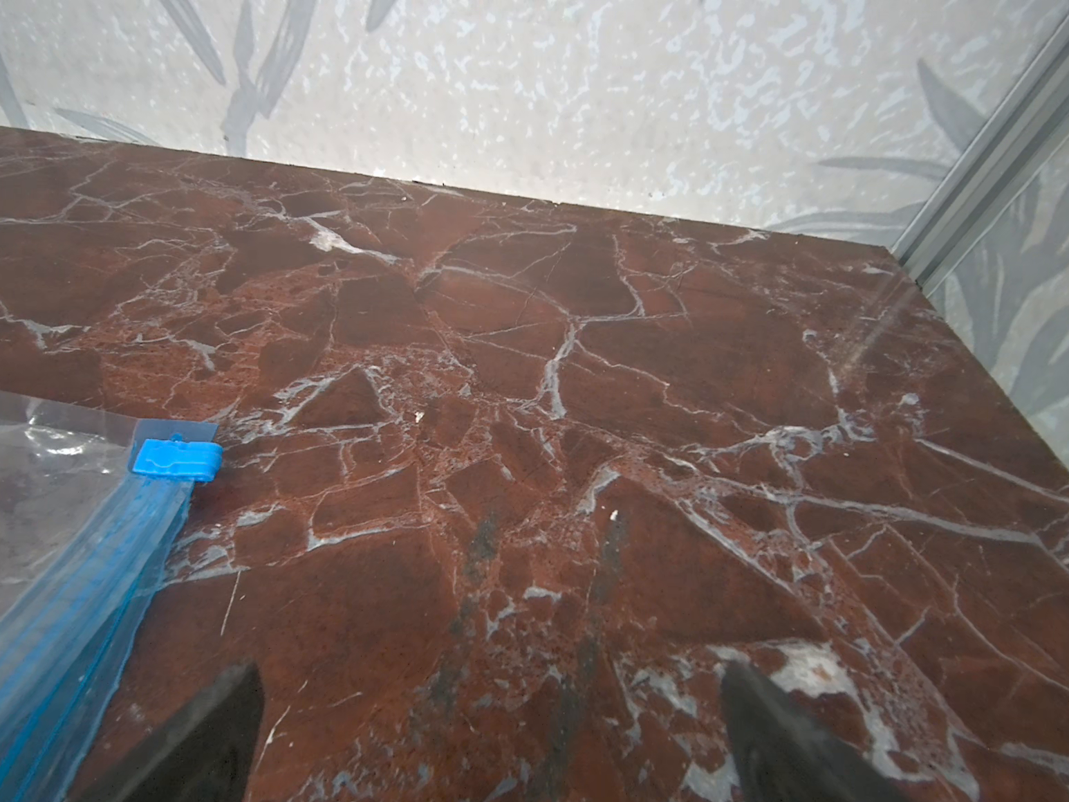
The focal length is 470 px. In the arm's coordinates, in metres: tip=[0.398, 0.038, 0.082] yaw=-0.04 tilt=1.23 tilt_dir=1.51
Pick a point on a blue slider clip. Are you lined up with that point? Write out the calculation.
Blue slider clip: pixel (175, 459)
Spot straight below the gripper: (469, 760)
Offset right in the picture ≈ -0.123 m
Offset up in the picture ≈ 0.088 m
Picture right, in the arm's axes = (cos(yaw), sin(yaw)) = (cos(-0.04), sin(-0.04)) = (0.999, -0.040)
Picture up, in the arm's axes = (-sin(yaw), cos(yaw)) = (0.040, 0.999)
Move = offset right * picture right + offset up * picture up = -0.123 * (0.999, -0.040) + 0.088 * (0.040, 0.999) = (-0.119, 0.093) m
Goal = tip + move = (0.398, 0.038) + (-0.119, 0.093) = (0.279, 0.131) m
Distance to move = sqrt((-0.119)^2 + 0.093^2) = 0.151 m
Lined up (within 0.02 m)? 0.151 >= 0.02, so no
